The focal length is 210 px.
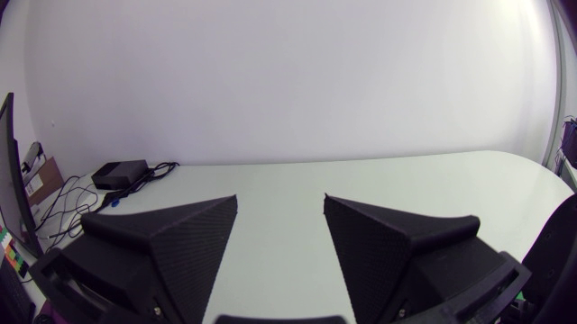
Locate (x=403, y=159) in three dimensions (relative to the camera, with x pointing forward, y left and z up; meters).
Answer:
(0.530, -0.371, -0.039)

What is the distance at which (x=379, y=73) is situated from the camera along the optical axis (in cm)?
48.0

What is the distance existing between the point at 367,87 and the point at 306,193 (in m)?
0.32

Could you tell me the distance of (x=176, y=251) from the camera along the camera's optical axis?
0.188 ft

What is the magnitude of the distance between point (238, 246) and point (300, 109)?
377mm

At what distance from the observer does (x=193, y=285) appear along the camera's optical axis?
0.07 metres

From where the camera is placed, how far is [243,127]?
0.59m

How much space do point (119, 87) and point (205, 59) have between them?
398 millimetres

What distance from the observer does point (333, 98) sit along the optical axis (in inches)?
20.67

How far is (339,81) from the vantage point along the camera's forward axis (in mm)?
503

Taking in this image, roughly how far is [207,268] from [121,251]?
50 mm

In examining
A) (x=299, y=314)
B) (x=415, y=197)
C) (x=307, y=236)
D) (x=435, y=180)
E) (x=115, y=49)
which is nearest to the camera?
(x=299, y=314)

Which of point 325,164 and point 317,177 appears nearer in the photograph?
point 317,177

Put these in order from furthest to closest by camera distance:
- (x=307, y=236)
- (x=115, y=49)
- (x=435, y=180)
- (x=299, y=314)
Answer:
(x=115, y=49) > (x=435, y=180) > (x=307, y=236) > (x=299, y=314)

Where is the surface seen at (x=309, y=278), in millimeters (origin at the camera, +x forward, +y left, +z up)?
(263, -47, -201)

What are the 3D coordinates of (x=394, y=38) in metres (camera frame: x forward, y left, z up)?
(0.431, -0.311, 0.293)

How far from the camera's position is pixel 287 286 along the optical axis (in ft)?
0.84

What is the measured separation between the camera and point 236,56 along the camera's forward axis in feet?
1.65

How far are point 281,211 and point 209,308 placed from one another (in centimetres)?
24.5

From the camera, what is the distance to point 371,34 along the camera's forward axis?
0.44 metres

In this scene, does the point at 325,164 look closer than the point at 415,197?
No

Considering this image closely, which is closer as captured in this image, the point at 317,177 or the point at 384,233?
the point at 384,233
